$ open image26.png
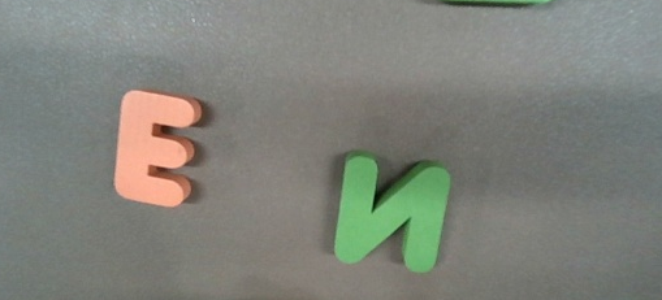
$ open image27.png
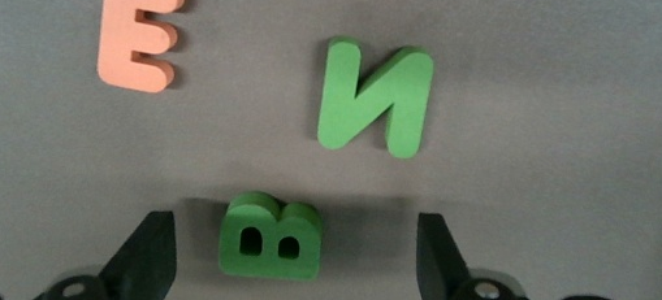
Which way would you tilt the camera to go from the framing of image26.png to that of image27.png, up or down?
down
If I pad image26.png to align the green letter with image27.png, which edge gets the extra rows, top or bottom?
bottom
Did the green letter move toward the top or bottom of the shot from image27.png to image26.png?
bottom
